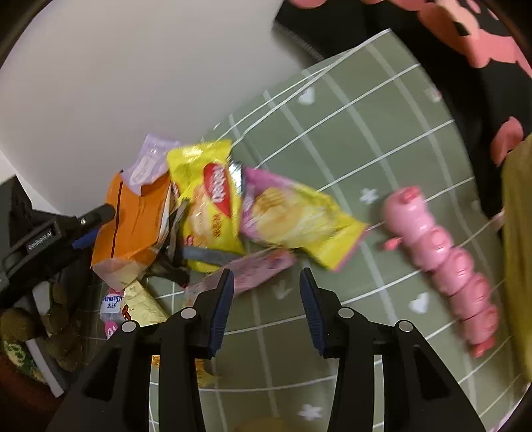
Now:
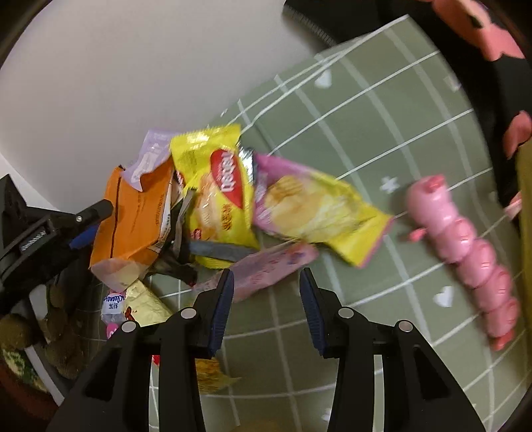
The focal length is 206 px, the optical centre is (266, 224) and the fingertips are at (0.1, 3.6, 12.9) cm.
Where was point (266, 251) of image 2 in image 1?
[250, 256]
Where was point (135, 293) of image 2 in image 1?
[133, 293]
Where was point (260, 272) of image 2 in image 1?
[244, 276]
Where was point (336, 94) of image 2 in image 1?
[318, 110]
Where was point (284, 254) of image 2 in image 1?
[266, 259]
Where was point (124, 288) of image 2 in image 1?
[123, 288]
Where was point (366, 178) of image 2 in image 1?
[346, 190]
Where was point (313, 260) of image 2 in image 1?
[291, 265]
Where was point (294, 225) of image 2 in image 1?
[278, 233]
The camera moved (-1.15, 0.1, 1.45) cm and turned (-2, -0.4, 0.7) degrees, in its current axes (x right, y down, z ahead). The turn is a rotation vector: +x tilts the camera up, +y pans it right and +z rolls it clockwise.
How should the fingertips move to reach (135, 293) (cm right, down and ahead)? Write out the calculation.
In image 1: (133, 293)
Lens distortion: too large to triangulate
Depth by eye ≈ 16.7 cm
Right of the camera ≈ -13.0 cm
Down from the camera ≈ 6.9 cm
Offset = (right, down, depth) - fingertips = (-13.0, 6.9, 16.7) - (0.1, 3.6, 12.9) = (-13.1, 3.3, 3.8) cm
Between the fingers? no
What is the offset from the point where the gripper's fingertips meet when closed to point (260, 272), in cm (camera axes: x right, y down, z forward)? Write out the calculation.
In image 1: (244, 276)
Lens distortion: small
Without the rotation = (244, 276) rotated by (2, 0.4, -0.7) degrees = (246, 269)
Parallax in x = 246 - 260 = -14 px
Pixels from centre = 246 - 266 = -20 px
Depth = (focal length · move right - pixels from centre · move ahead) / parallax = (206 · (-1.15) - (-20) · 1.45) / (-14) = (-236.9 - (-29)) / (-14) = -207.9 / (-14) = 14.8 cm
Right of the camera = (x - centre x) · depth / focal length = (260 - 266) · 14.8 / 206 = -0.4 cm
Down from the camera = (y - centre y) · depth / focal length = (272 - 224) · 14.8 / 206 = 3.4 cm
Offset = (right, down, depth) - fingertips = (-0.4, 3.4, 14.8) - (0.1, 3.6, 12.9) = (-0.5, -0.2, 1.9) cm
Between the fingers? no
